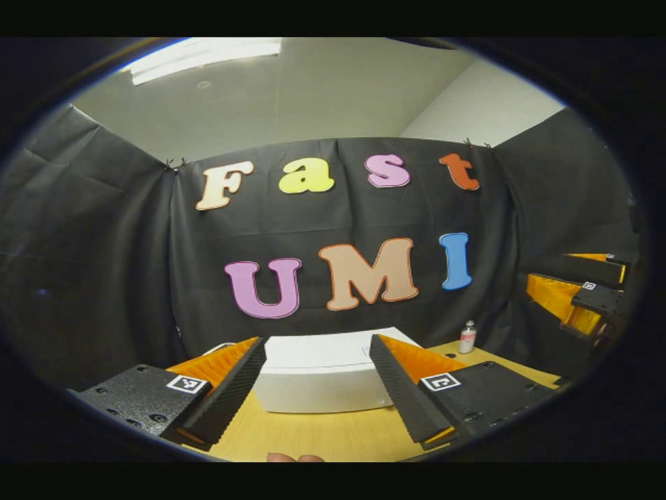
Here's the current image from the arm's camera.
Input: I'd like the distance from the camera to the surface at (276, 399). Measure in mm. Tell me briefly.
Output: From the viewpoint of this photo, the surface at (276, 399) is 365 mm away.
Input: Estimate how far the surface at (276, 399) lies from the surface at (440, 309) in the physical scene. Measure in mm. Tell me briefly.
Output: Measured in 3D, the distance from the surface at (440, 309) to the surface at (276, 399) is 698 mm.
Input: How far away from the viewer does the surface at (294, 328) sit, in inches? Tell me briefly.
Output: The surface at (294, 328) has a depth from the camera of 29.5 in.
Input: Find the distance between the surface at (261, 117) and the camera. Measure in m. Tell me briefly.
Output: From where the picture was taken, the surface at (261, 117) is about 1.533 m away.
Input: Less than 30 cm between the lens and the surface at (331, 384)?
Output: No
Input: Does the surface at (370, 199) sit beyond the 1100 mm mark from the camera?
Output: No
